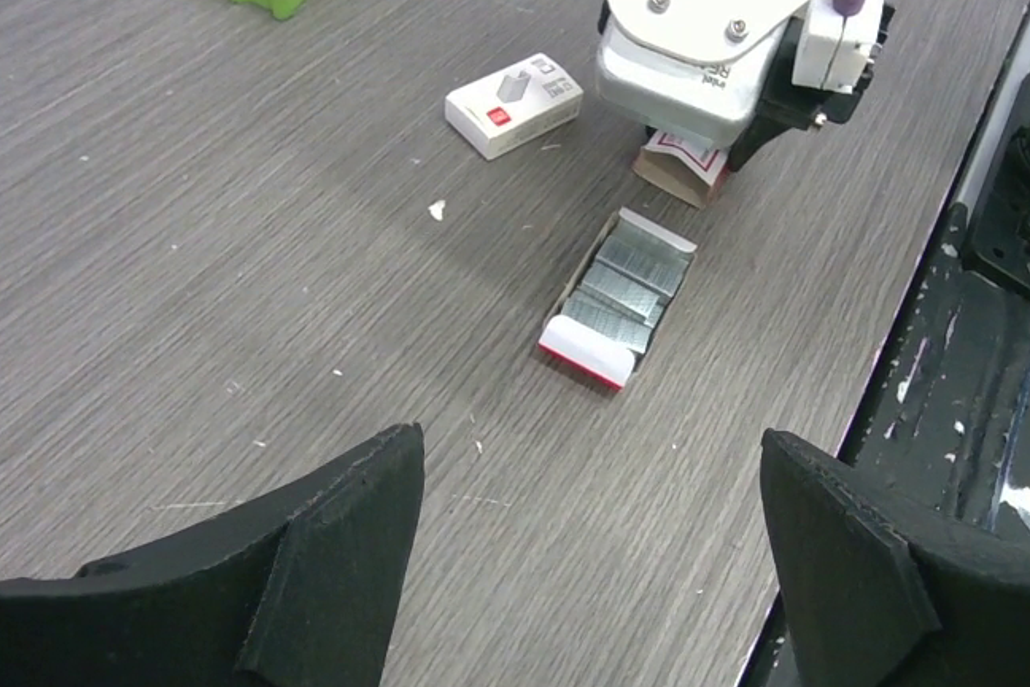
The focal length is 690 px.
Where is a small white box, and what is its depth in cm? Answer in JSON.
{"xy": [525, 99], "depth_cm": 30.1}
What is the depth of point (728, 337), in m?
0.289
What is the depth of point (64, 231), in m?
0.241
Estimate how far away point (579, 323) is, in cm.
25.7
